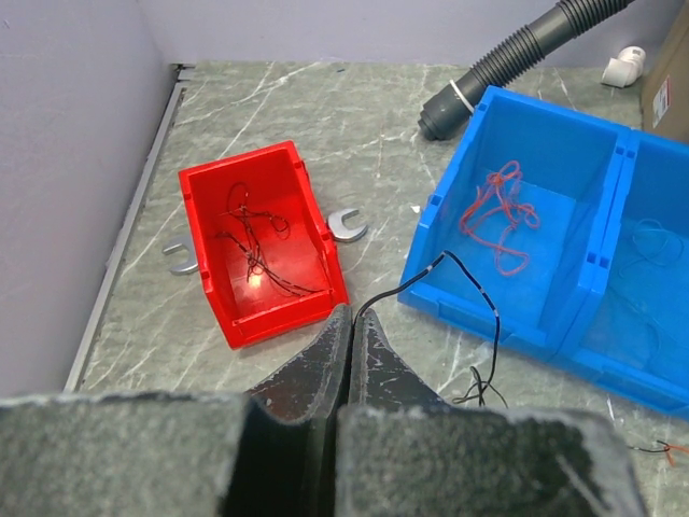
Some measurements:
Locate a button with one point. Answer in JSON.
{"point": null}
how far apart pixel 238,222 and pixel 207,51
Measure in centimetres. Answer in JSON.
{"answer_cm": 33.3}
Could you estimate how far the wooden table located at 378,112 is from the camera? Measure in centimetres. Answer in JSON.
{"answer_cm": null}
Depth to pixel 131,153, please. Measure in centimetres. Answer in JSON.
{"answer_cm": 62.7}
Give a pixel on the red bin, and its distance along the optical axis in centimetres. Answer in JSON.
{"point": [205, 222], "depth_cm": 47.8}
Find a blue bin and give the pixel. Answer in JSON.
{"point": [619, 162]}
